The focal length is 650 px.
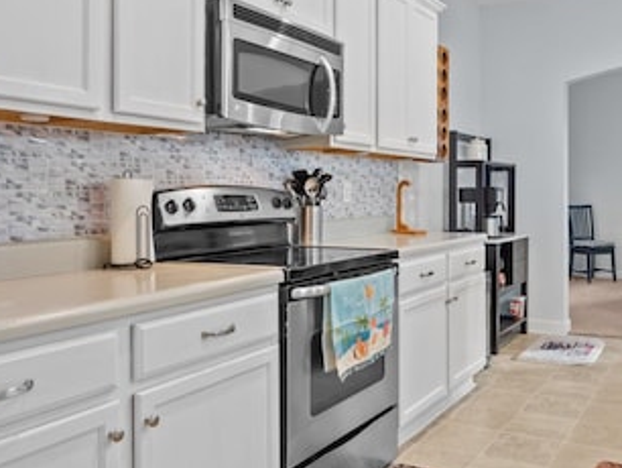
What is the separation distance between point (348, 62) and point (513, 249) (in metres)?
2.33

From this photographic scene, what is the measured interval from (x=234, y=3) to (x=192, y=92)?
37 centimetres

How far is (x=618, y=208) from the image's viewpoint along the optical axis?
26.0 feet

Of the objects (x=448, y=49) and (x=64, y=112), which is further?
(x=448, y=49)

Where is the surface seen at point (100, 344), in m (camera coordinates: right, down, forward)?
(-0.45, 0.24, 1.57)

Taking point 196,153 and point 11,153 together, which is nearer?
point 11,153

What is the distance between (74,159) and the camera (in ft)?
7.33

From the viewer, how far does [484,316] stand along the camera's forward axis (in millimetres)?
3848

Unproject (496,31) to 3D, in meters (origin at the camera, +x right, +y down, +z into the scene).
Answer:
(1.54, -1.69, 5.10)

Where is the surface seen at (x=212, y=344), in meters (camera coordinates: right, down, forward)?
(-0.25, 0.29, 1.85)

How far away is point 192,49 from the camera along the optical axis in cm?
224

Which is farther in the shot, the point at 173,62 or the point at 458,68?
the point at 458,68

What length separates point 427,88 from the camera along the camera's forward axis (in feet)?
12.2

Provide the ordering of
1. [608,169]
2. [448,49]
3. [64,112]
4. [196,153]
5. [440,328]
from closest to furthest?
[64,112] < [196,153] < [440,328] < [448,49] < [608,169]

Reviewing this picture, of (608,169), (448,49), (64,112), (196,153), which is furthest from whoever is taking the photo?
(608,169)

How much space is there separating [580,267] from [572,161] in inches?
56.3

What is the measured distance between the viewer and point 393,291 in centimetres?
266

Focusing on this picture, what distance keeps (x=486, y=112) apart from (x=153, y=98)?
144 inches

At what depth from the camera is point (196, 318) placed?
5.91 feet

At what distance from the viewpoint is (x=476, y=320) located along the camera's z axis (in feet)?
12.1

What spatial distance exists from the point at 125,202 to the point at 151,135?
354 millimetres

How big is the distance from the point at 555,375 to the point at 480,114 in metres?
2.26

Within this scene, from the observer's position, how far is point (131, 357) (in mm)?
1652
